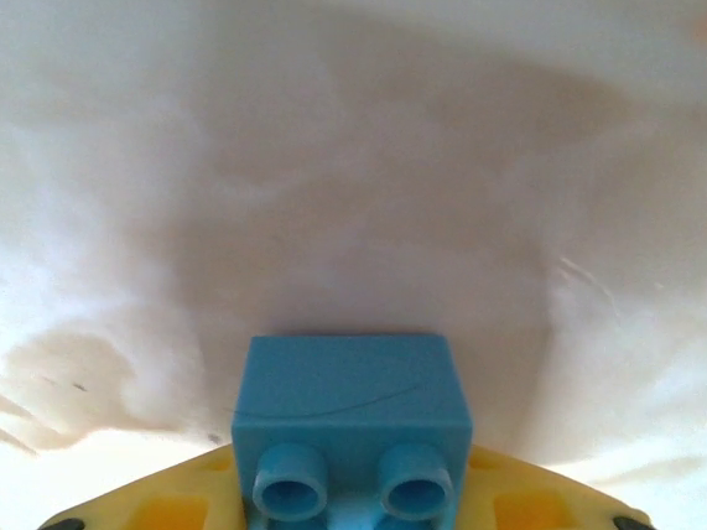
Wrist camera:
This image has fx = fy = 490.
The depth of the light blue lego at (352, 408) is 7 centimeters.
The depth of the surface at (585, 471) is 9 centimeters.
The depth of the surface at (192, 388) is 9 centimeters.
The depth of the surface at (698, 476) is 9 centimeters.
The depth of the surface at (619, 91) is 6 centimeters.
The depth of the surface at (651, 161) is 7 centimeters.
